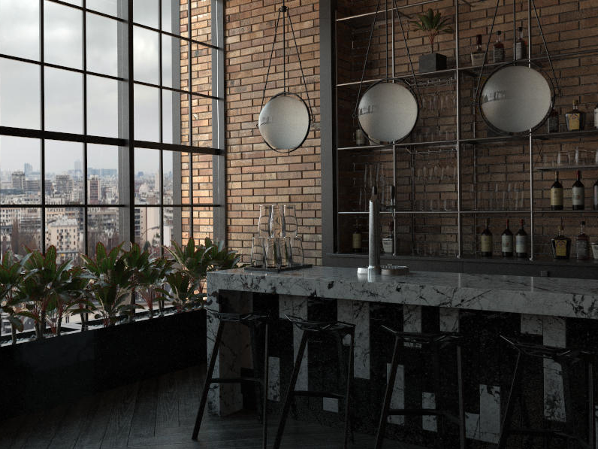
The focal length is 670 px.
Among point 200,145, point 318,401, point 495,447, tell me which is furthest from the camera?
point 200,145

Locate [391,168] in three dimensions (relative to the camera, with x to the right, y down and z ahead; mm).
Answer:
(836, -506, 6055)

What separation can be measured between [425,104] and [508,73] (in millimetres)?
2172

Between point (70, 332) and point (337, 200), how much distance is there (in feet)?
8.34

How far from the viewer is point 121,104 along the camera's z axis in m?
5.62

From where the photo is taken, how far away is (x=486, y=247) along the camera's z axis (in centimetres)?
534

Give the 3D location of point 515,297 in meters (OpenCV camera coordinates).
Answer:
(1.01, 0.34, 3.12)

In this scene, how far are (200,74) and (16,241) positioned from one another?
2496mm

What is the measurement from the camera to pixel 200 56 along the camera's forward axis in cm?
642

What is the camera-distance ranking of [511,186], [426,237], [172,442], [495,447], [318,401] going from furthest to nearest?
[426,237] > [511,186] > [318,401] > [172,442] > [495,447]

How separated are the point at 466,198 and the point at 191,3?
10.3 feet

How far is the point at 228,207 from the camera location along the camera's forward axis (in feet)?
21.8

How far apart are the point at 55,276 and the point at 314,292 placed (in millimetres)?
1890

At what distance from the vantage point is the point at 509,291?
314 cm

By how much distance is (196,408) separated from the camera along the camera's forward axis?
14.3ft

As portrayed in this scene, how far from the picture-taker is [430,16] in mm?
5510

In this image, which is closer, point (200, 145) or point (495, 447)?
point (495, 447)

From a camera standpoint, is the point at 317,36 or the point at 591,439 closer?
the point at 591,439

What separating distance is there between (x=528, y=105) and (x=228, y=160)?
3814 mm

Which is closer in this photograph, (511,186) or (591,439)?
(591,439)

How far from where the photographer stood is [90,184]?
5.36m

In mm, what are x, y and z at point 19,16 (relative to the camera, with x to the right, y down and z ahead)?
(-2051, -1524, 4826)

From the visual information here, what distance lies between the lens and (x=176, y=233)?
6181 millimetres
